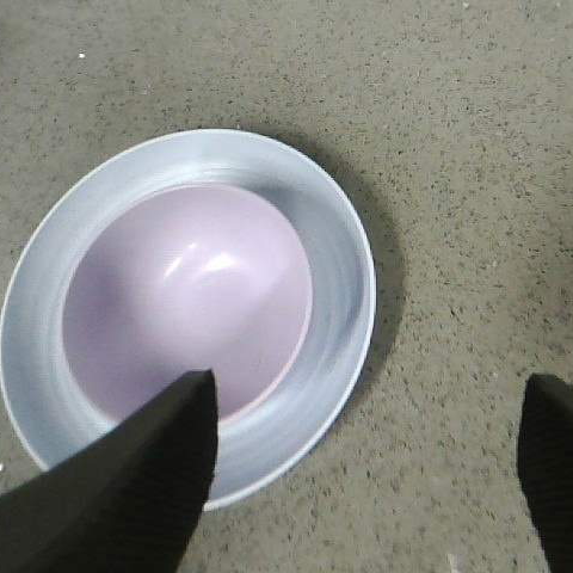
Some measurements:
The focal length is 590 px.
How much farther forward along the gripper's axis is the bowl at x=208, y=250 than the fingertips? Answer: 0.238 meters.
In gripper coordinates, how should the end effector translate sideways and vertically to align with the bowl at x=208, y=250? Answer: Left 0.099 meters; down 0.048 meters.
